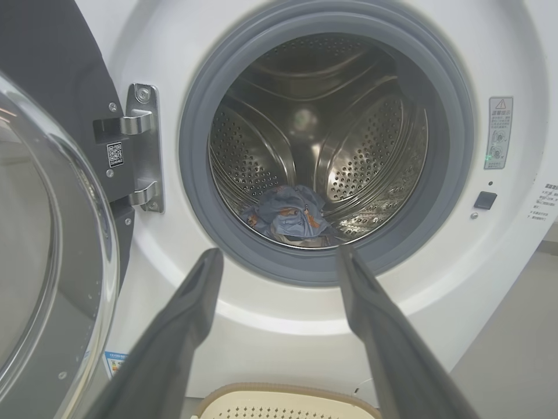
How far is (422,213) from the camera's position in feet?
1.10

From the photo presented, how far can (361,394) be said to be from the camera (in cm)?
46.7

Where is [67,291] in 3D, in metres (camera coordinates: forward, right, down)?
(0.215, -0.160, 0.063)

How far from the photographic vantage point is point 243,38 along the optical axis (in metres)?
0.24

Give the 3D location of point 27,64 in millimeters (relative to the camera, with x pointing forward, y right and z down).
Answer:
(153, -142, -81)

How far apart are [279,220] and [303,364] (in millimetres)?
221

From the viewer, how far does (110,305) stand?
0.546 feet

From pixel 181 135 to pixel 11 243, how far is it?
0.525 ft

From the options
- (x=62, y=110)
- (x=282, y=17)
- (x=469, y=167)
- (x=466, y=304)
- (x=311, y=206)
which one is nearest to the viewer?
(x=62, y=110)

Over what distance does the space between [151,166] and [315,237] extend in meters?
0.27

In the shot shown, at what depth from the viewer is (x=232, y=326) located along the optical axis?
15.34 inches

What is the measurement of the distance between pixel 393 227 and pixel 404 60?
0.669ft

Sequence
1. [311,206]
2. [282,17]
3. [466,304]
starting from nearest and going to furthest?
[282,17] → [466,304] → [311,206]

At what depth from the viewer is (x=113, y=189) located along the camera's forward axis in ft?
0.80

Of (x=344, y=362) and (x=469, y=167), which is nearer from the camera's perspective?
(x=469, y=167)

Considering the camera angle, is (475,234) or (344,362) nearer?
(475,234)

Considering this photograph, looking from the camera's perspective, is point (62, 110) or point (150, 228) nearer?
point (62, 110)

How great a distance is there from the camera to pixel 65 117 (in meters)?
0.18

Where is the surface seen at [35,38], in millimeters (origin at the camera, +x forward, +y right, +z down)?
(153, -138, -97)

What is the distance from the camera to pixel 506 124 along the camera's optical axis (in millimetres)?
276

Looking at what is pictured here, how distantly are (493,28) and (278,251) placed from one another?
13.32 inches

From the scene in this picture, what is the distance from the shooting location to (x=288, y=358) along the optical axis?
1.388 feet

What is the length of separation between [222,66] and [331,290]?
0.30 m
